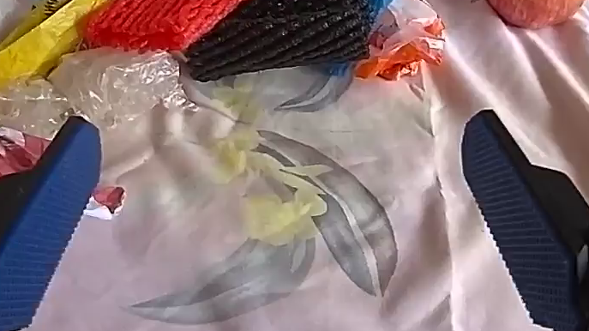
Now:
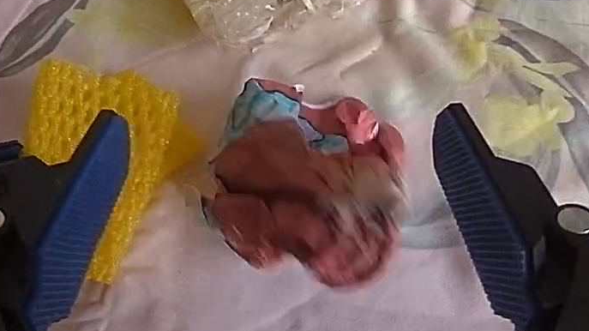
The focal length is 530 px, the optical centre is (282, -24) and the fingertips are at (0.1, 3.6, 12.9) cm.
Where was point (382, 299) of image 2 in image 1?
out of view
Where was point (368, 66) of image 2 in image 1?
[139, 173]
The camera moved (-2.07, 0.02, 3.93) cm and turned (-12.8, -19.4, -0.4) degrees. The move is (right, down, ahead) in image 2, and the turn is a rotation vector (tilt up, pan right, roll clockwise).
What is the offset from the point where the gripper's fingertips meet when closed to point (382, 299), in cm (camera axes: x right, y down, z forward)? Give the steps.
In image 1: out of view, so can't triangulate
Depth by eye ≈ 14.9 cm
Right of the camera ≈ 3.3 cm
Down from the camera ≈ 10.7 cm
Offset = (right, down, depth) - fingertips = (3.3, 10.7, 14.9) - (0.1, 3.6, 12.9) = (3.2, 7.1, 2.0) cm
If I closed now, would that point be between the fingertips? no
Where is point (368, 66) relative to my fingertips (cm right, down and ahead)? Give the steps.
In image 1: (139, 173)
Lens distortion: too large to triangulate
Depth by eye ≈ 22.0 cm
Right of the camera = (x - centre x) × depth / focal length = (368 - 282) × 22.0 / 530 = 3.6 cm
Down from the camera = (y - centre y) × depth / focal length = (66 - (-24)) × 22.0 / 530 = 3.7 cm
Offset = (right, down, depth) - fingertips = (3.6, 3.7, 22.0) - (0.1, 3.6, 12.9) = (3.5, 0.1, 9.1) cm
If I closed now, would that point be between the fingertips? no
